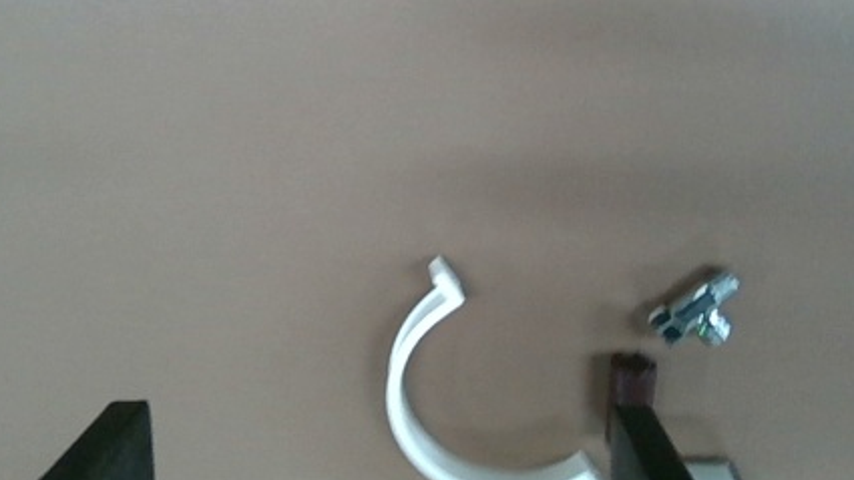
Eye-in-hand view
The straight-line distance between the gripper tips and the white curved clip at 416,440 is 14.8 in.
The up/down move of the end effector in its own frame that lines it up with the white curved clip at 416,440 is 6.3 in down.
